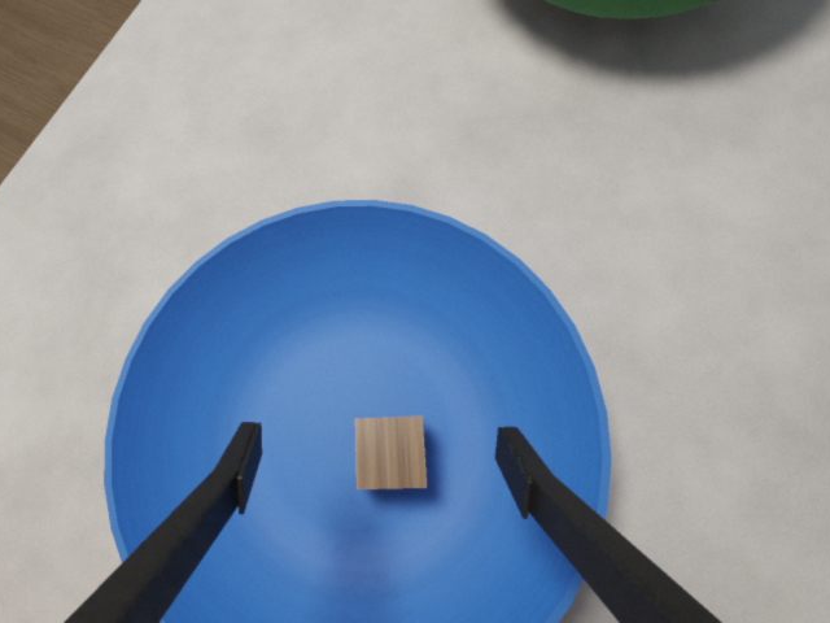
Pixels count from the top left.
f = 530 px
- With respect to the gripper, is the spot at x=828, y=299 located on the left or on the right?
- Right, that's it.
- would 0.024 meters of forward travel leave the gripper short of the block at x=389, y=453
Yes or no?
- Yes
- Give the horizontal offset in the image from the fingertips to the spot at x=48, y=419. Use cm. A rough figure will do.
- Roughly 15 centimeters to the left for the spot at x=48, y=419.
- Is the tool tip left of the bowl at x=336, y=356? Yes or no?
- No
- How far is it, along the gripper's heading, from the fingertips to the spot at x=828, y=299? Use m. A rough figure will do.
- The spot at x=828, y=299: 0.08 meters.
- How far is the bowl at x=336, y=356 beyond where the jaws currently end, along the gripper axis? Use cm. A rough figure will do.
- Close to 9 centimeters.
